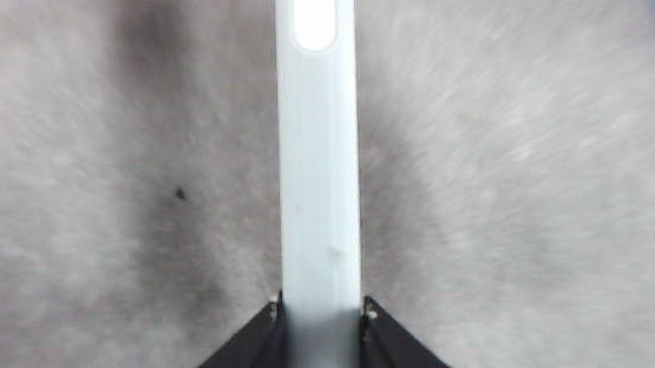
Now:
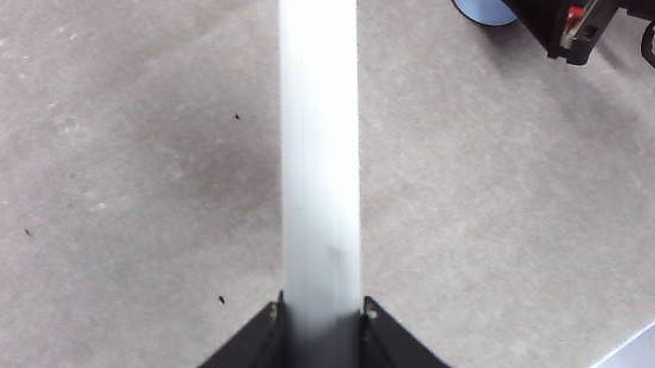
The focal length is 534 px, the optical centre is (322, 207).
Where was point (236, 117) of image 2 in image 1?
[181, 193]
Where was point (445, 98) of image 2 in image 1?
[608, 201]
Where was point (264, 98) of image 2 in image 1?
[244, 159]
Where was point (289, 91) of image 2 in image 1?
moved
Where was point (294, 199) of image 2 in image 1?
moved
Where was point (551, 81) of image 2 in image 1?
out of view
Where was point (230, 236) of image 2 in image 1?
out of view
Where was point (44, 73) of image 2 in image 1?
out of view
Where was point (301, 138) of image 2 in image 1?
moved
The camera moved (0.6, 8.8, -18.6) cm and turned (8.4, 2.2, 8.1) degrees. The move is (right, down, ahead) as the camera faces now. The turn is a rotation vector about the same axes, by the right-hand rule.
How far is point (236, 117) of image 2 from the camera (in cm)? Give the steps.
Same point in image 1: (181, 193)
Lens distortion: small
Without the rotation = (181, 193) rotated by (-8.4, -2.2, -8.1) degrees = (162, 294)
Parallax in y = 294 - 117 = 177 px
Pixels from centre = 294 - 207 = 87 px
Depth = (focal length * move down - pixels from centre * move ahead) / parallax = (534 * 8.8 - 87 * (-18.6)) / 177 = (4699.2 - (-1618.2)) / 177 = 6317.4 / 177 = 35.7 cm
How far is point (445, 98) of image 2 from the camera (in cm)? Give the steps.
Same point in image 1: (608, 201)
Lens distortion: small
Without the rotation = (608, 201) rotated by (-8.4, -2.2, -8.1) degrees = (585, 240)
Parallax in y = 240 - 98 = 142 px
Pixels from centre = 240 - 207 = 33 px
Depth = (focal length * move down - pixels from centre * move ahead) / parallax = (534 * 8.8 - 33 * (-18.6)) / 142 = (4699.2 - (-613.8)) / 142 = 5313 / 142 = 37.4 cm
